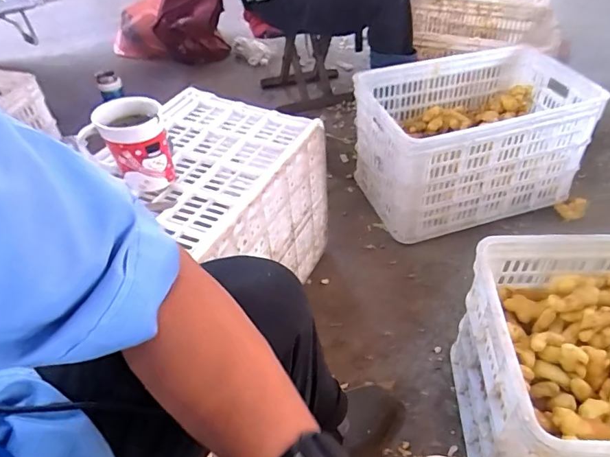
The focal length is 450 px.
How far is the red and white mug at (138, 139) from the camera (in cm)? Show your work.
Endpoints: (122, 97), (148, 192)
Actual span ≈ 14.8 cm
Span in the image = √((148 - 122)² + (192 - 97)²) = 98 px
Depth = focal length × actual span / span in the image = 450 × 14.8 / 98 = 68.0 cm
